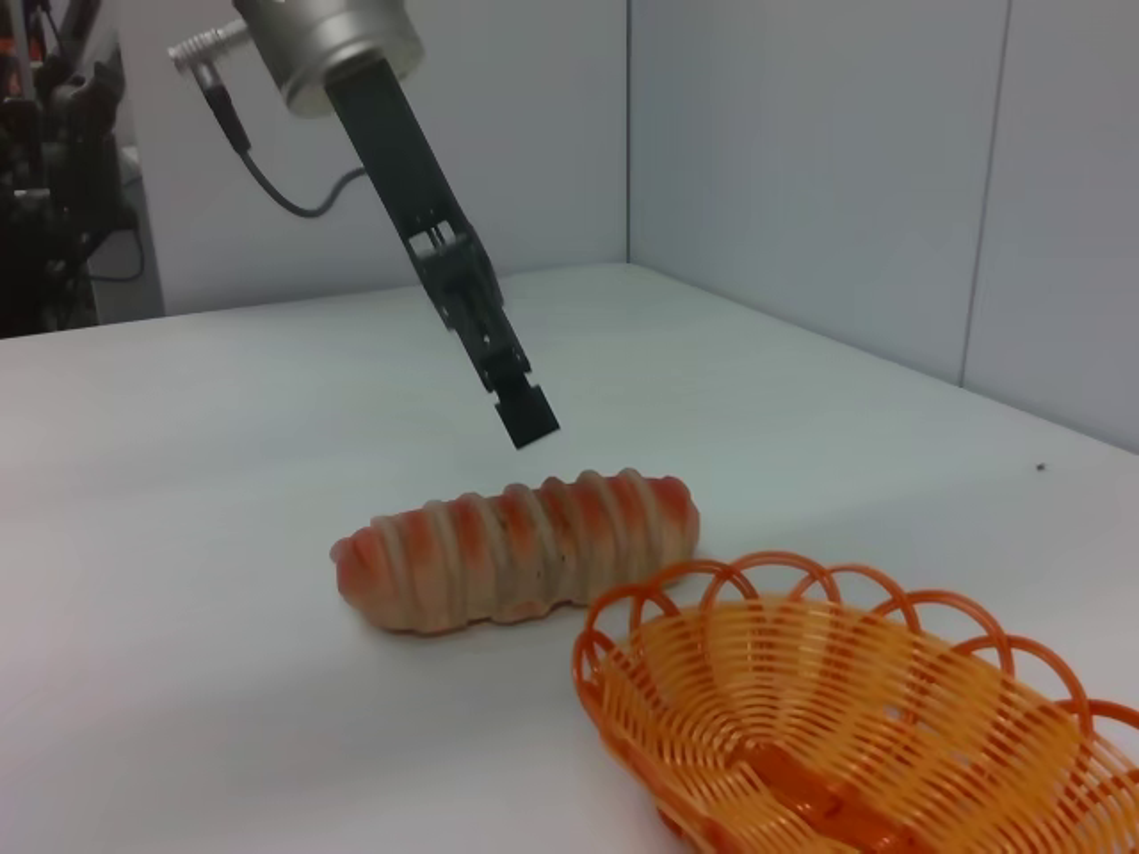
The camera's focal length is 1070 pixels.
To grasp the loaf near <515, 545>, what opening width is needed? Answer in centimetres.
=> 5.3 cm.
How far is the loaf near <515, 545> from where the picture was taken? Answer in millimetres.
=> 406 mm.
